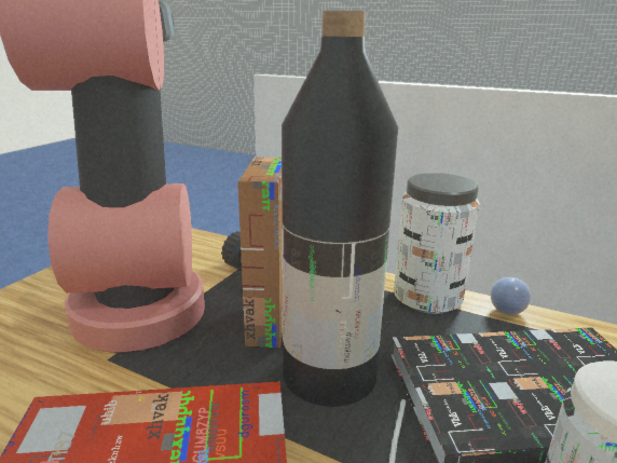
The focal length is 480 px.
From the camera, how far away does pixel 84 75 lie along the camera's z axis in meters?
0.44

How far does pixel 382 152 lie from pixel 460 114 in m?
0.59

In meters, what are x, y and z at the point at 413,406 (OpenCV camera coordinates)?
(0.091, 0.151, 0.417)

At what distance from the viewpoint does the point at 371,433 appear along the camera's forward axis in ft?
1.28

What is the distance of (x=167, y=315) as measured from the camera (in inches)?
19.02

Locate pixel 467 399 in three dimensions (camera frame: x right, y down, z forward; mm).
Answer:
(130, 138, 396)

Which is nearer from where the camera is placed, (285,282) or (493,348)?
(285,282)

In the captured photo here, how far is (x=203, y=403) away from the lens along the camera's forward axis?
15.55 inches

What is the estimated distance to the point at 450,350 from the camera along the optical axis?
1.499 ft

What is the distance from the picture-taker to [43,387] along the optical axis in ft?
1.42

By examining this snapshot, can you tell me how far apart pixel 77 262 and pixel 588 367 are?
0.42 metres

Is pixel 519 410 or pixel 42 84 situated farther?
pixel 42 84

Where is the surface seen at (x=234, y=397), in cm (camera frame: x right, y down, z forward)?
(-6.2, 13.8, 40.1)

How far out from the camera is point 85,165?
0.46 m

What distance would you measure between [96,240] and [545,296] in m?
0.80

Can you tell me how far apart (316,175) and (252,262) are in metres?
0.15

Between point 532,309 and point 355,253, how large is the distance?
0.32 metres

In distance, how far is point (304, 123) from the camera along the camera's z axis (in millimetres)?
335

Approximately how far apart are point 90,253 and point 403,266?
329mm

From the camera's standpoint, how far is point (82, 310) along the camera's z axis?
0.49 metres
